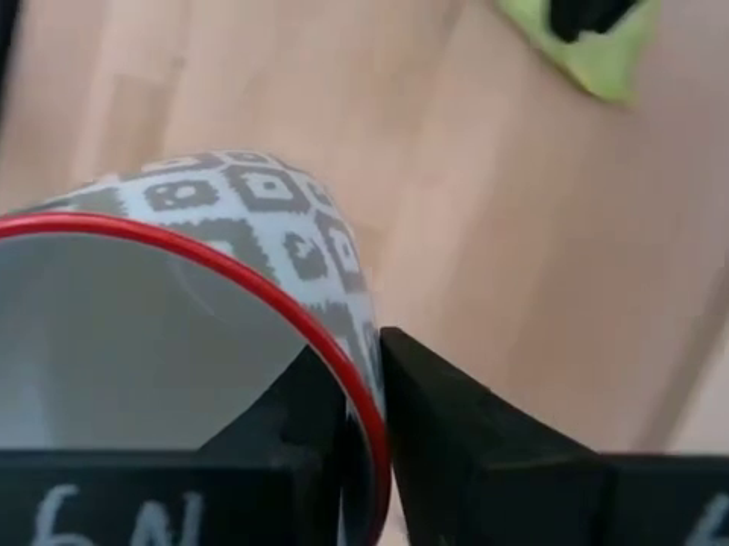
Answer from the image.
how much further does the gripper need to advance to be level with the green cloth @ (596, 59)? Approximately 201 mm.
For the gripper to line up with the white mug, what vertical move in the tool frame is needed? Target offset 4 mm up.
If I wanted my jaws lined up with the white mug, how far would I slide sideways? Best guess: 60 mm left.
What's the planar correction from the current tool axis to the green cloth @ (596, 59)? Move the gripper 149 mm right and 71 mm up.
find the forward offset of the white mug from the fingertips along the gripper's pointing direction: Something like 6 mm.
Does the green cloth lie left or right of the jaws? Right!
